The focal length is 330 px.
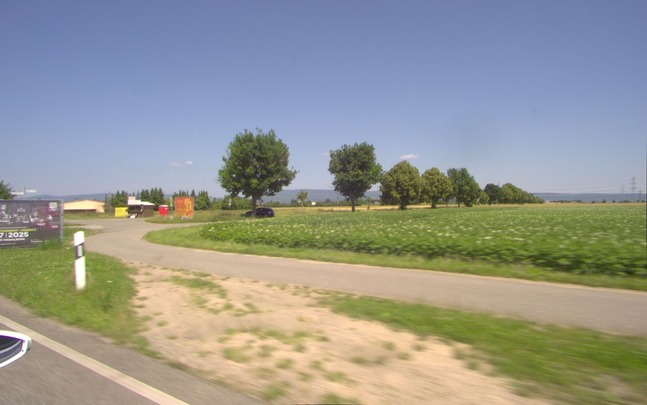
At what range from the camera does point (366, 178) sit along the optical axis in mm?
59192

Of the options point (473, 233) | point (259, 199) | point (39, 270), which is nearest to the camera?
point (39, 270)

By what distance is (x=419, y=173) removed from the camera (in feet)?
252

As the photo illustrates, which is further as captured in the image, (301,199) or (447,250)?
(301,199)

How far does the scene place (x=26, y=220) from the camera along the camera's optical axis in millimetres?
12828

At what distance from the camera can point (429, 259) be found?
33.8 ft

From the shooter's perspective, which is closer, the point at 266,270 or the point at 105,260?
the point at 266,270

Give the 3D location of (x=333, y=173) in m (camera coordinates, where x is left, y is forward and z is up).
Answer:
(-1.82, 62.99, 6.44)

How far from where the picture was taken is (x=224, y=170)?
46025mm

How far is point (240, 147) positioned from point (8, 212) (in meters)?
29.2

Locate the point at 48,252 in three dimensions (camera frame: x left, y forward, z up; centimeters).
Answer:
(937, 1124, -144)

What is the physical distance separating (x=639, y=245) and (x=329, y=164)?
50568mm

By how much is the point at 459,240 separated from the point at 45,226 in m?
14.9

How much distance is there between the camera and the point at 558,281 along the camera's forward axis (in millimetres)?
7006

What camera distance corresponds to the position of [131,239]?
734 inches

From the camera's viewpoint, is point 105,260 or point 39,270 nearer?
point 39,270

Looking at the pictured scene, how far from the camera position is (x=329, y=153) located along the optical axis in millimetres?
59930

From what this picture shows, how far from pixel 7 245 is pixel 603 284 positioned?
18463 millimetres

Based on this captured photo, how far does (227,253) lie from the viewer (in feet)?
40.4

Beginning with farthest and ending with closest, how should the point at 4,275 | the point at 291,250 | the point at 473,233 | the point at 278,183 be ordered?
the point at 278,183
the point at 473,233
the point at 291,250
the point at 4,275

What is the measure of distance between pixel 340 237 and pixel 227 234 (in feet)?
21.7

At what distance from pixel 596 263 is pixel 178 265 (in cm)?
1070

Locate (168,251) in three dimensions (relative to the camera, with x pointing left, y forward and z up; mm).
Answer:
(5988, 12722, -1591)
